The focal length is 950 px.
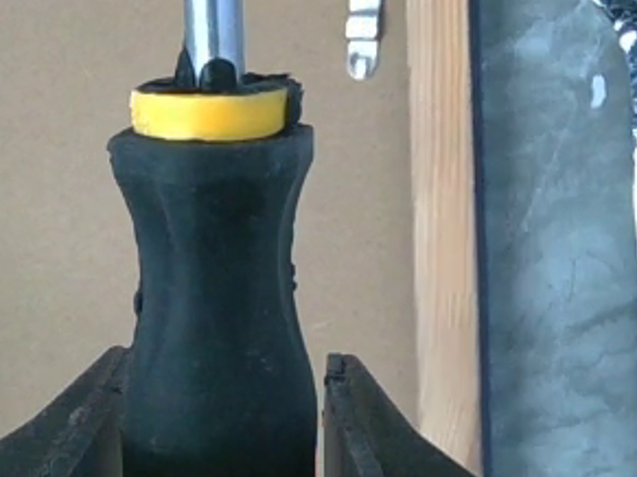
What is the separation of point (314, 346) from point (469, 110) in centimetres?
7.5

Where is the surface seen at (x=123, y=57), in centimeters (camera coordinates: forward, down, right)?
(26.8, -5.1, -5.6)

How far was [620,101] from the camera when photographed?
23.5cm

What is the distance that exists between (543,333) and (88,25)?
0.500 feet

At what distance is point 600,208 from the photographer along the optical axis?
237 millimetres

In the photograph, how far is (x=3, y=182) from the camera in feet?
0.92

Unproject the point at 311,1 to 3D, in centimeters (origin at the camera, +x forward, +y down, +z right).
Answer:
(25.7, -6.4, -0.2)

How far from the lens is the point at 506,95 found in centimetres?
24.4

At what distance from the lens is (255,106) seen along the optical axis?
0.336ft

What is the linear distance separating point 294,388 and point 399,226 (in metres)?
0.14

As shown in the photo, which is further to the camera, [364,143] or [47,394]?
[47,394]

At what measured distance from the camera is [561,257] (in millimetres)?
241

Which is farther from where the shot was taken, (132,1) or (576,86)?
(132,1)

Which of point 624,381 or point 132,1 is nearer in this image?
point 624,381

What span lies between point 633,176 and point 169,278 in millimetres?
160

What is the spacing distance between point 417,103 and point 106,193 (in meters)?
0.09

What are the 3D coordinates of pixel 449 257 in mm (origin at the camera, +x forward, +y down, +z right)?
(245, 5, 33)

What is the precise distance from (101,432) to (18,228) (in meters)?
0.19

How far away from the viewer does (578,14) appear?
237 mm

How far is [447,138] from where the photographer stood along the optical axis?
24.3 cm

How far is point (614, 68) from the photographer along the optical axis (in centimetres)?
23.6
